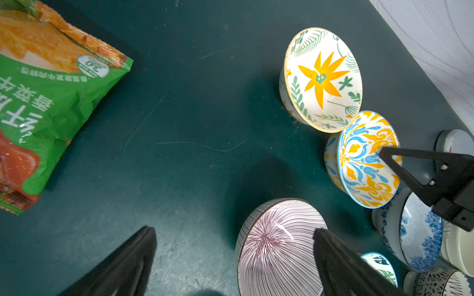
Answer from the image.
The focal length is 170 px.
Give me the fingertip distance to the blue-rimmed bowl at (408,226).
approx. 32.9 centimetres
Gripper-frame vertical error to the pink striped bowl at (277,269)?
down by 12.8 centimetres
What's the along-axis gap between the gripper tips and the pink striped bowl at (277,269)?
approx. 5.1 centimetres
Check the distance from my fingertips to the snack packet.
approx. 17.4 centimetres
What lateral correction lines the TCP up with the pink striped bowl at (277,269)?
right by 5.1 centimetres
